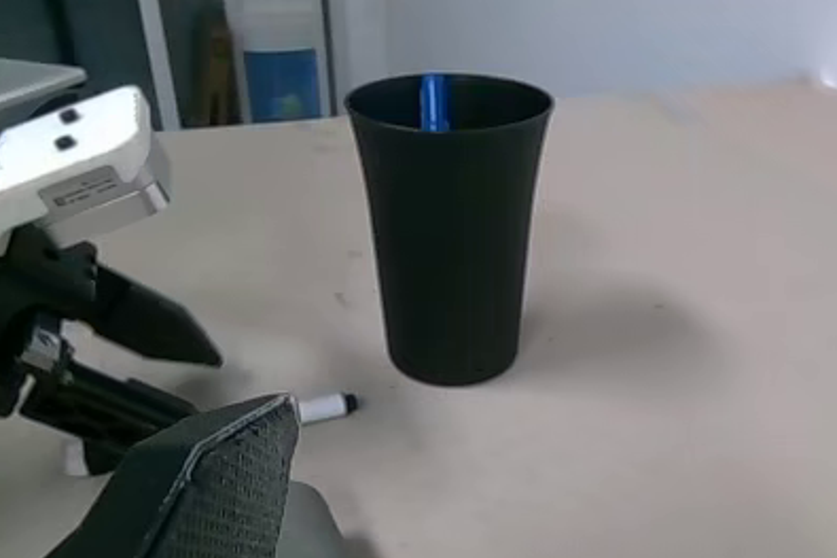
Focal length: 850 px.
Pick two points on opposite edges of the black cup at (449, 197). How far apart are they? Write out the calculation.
Real span ≈ 13.3 cm
Opposite edges: (449, 77), (449, 385)
Span in the image = 385 - 77 = 308 px
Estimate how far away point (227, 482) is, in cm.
8.1
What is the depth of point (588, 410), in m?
0.35
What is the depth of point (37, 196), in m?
0.26
